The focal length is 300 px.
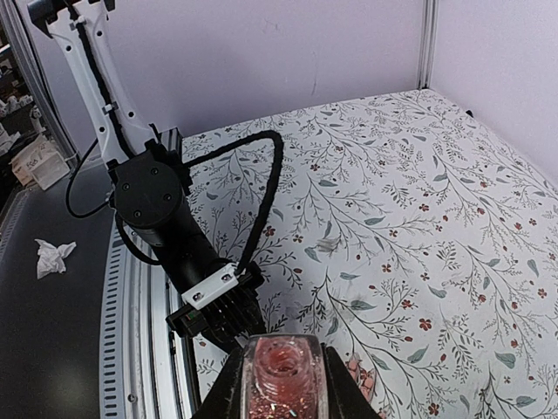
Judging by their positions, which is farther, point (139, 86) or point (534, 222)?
point (139, 86)

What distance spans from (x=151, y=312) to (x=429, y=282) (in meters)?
0.374

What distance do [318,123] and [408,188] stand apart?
0.267 meters

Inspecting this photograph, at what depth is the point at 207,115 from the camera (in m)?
0.723

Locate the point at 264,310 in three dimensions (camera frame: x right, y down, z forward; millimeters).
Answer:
(-19, 127, 354)

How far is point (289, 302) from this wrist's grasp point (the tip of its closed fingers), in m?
0.273

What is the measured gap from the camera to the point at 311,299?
0.357m

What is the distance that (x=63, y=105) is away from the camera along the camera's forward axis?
56.8 centimetres

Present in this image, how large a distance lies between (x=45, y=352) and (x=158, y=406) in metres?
0.220

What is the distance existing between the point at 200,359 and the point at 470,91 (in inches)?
32.44

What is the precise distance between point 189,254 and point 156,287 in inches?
6.49

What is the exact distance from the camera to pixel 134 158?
22.8 cm

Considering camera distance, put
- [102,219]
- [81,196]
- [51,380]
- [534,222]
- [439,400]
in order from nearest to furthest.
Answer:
[439,400]
[51,380]
[534,222]
[102,219]
[81,196]

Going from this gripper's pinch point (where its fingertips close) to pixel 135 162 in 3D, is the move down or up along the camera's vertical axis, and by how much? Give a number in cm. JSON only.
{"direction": "up", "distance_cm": 9.0}

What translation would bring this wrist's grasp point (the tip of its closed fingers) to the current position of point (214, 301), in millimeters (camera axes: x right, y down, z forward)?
(-46, 12, 101)

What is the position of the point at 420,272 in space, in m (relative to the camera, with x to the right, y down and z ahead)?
(0.188, 0.086, 0.361)

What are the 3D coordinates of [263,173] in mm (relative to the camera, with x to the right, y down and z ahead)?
(-30, -63, 542)

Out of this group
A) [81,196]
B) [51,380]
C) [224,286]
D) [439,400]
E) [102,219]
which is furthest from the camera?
[81,196]

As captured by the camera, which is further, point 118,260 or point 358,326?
point 118,260

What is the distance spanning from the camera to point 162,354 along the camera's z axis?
12.51 inches

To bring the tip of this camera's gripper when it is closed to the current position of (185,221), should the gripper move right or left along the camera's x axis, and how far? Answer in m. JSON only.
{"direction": "left", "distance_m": 0.083}

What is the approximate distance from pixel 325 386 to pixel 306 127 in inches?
24.28

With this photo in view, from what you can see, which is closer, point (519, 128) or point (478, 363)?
point (478, 363)

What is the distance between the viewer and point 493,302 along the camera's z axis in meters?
0.309

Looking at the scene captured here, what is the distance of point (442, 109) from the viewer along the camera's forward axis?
65.7 centimetres

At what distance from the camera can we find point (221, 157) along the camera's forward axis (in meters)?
0.595

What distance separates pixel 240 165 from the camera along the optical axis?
0.567 m
